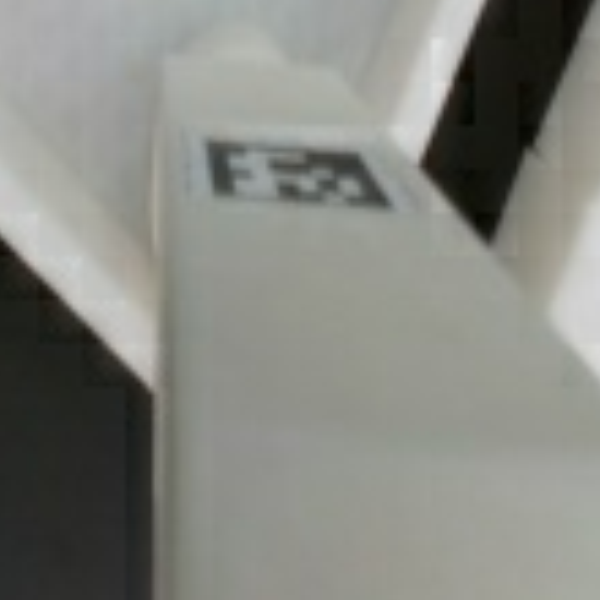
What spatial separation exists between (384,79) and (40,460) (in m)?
0.088

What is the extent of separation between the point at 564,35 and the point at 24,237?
0.117m

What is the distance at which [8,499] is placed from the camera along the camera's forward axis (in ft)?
0.619

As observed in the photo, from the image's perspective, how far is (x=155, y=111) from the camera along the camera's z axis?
0.582ft

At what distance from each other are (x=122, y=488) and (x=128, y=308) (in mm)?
44

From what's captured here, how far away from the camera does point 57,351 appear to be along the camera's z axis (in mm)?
185

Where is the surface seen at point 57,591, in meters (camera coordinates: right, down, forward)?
(-0.055, 0.038, 0.194)

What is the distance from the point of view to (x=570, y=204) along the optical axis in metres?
0.176

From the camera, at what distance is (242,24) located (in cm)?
17.8

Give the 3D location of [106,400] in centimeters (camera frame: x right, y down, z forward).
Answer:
(-4.3, 1.3, 18.9)

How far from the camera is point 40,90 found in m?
0.174

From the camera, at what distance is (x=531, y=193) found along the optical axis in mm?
188

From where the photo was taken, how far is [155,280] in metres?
0.172

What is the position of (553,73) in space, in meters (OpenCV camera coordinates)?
(0.055, -0.028, 0.193)

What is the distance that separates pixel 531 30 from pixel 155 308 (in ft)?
0.291

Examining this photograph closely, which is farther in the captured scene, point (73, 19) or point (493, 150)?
point (493, 150)

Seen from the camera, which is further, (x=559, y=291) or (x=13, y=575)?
(x=13, y=575)

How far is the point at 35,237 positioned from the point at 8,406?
0.141 feet

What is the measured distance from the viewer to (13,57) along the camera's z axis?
172 millimetres

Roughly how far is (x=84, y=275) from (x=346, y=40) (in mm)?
63
